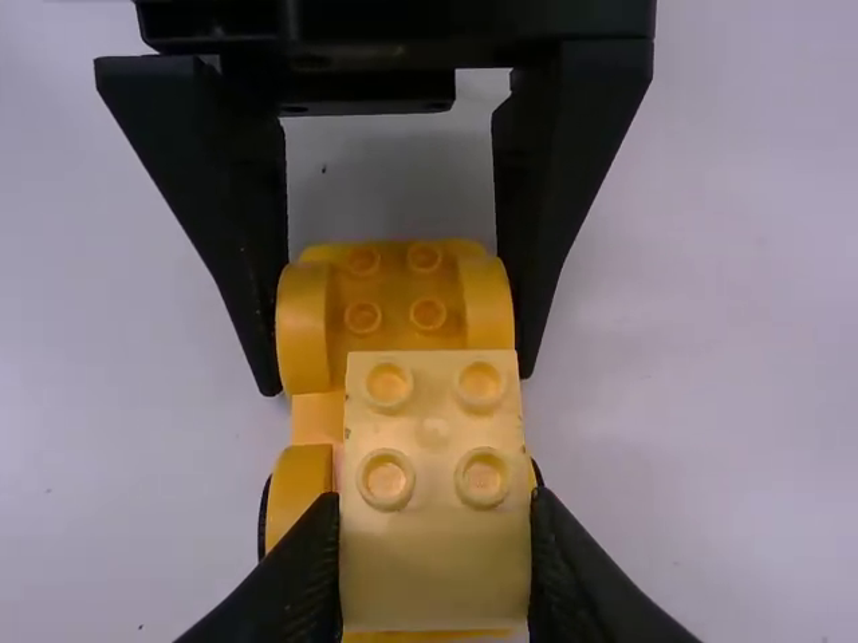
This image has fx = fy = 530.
<question>Can you tell me the distance from the gripper's fingers to the paler yellow block @ (436, 485)? Report lengths in centimeters. Just the number.</question>
<answer>0.9</answer>
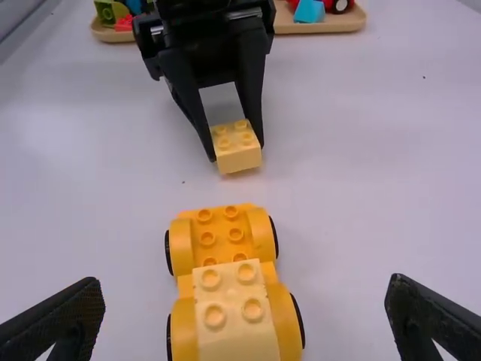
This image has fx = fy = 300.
<question>Can you tell me the distance from the gripper's fingers to the yellow lego block @ (234, 139)? Report lengths in centimeters. Just the number.</question>
<answer>13.7</answer>
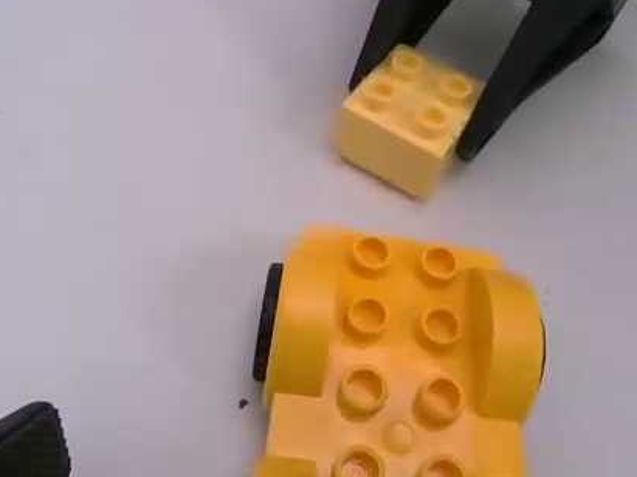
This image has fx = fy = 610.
<question>Can you tell me the distance from the gripper's fingers to the pale yellow plastic block @ (400, 123)? Report lengths in centimeters. Just the number.</question>
<answer>9.7</answer>
